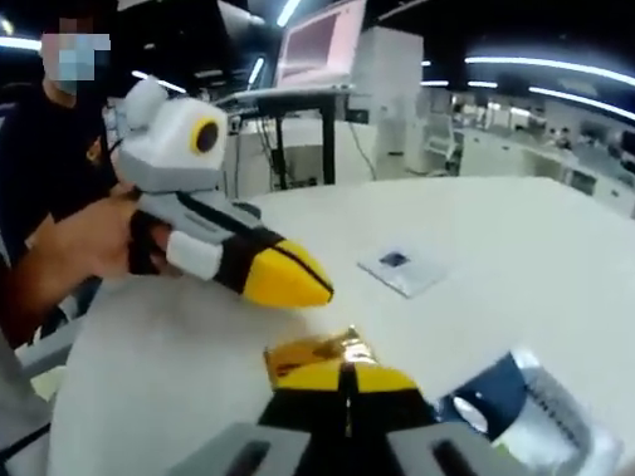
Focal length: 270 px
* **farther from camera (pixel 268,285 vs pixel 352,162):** Pixel 352,162
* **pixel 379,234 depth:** 12.0 inches
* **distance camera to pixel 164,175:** 6.0 inches
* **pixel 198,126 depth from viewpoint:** 6.2 inches
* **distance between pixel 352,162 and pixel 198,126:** 72.9 inches
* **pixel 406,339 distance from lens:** 6.5 inches
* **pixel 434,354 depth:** 6.0 inches
